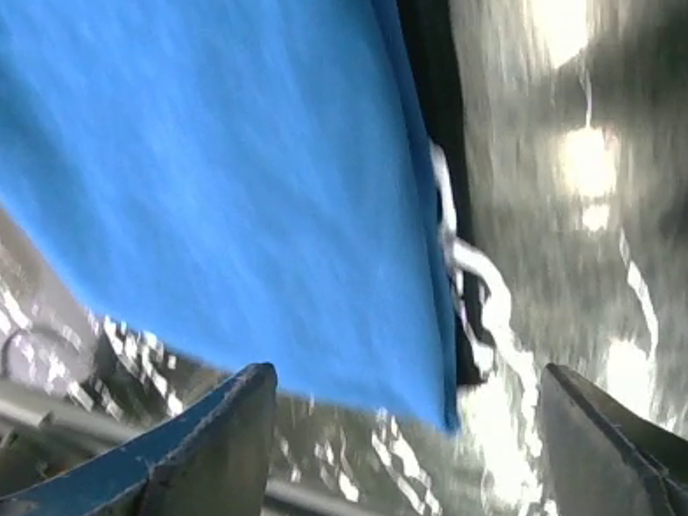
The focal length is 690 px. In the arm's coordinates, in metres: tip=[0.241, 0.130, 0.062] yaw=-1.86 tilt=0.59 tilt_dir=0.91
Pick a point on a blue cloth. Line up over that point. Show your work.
Blue cloth: at (155, 46)
Where the gripper would land: (516, 250)
Gap right in the image ≈ -0.107 m
Gap up in the image ≈ 0.042 m
Image right, in the arm's axes = (cos(yaw), sin(yaw)) = (cos(-1.86), sin(-1.86)) = (-0.285, -0.958)
Image up, in the arm's axes = (-sin(yaw), cos(yaw)) = (0.958, -0.285)
Move = gap right * image right + gap up * image up = -0.107 * (-0.285, -0.958) + 0.042 * (0.958, -0.285) = (0.071, 0.091) m
New position = tip + move = (0.241, 0.130) + (0.071, 0.091) = (0.312, 0.221) m
Distance to move = sqrt(0.071^2 + 0.091^2) = 0.115 m
Lined up before moving (within 0.02 m)? 0.115 >= 0.02, so no
